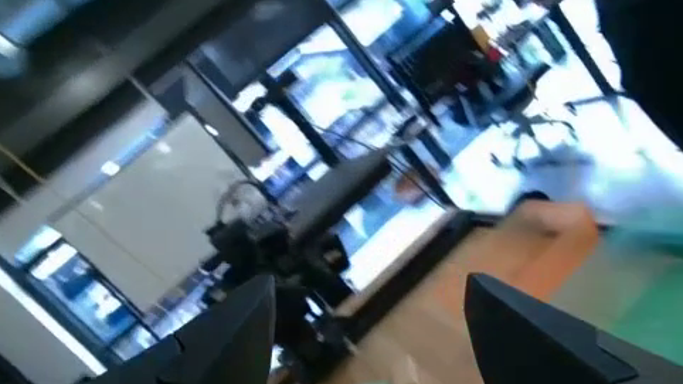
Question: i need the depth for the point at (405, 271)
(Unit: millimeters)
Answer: 868mm.

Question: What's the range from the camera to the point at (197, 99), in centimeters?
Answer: It's 335.1cm away.

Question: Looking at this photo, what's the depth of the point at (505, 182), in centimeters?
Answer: Estimated at 330.5cm.

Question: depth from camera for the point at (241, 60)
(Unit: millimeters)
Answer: Roughly 3416mm from the viewpoint.

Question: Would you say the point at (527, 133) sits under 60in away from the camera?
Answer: No.

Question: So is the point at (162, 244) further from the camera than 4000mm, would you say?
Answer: No.

